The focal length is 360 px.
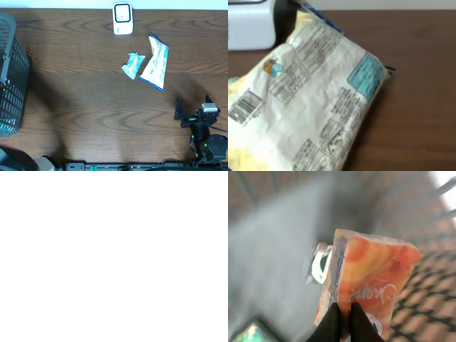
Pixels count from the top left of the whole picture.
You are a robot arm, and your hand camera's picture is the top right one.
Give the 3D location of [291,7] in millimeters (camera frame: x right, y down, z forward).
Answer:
(-85, -138, 627)

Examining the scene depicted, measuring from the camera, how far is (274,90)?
0.289m

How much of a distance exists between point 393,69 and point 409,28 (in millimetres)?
130

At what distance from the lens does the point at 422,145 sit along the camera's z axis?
333mm

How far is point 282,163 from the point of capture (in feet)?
0.857

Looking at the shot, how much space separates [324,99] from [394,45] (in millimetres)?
216

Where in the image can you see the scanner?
[247,7]

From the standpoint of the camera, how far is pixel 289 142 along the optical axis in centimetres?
27.3

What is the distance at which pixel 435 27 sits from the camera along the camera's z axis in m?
0.530

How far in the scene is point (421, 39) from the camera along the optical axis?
1.656 feet

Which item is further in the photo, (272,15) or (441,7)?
(441,7)

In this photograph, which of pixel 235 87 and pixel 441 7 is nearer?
pixel 235 87

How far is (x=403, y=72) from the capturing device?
0.439m

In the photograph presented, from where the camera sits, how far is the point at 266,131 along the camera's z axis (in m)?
0.269

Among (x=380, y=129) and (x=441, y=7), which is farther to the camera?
(x=441, y=7)

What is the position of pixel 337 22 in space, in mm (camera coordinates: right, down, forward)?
(-5, -103, 578)

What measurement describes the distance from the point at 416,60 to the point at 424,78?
4.3 cm

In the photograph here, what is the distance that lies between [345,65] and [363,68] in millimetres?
24
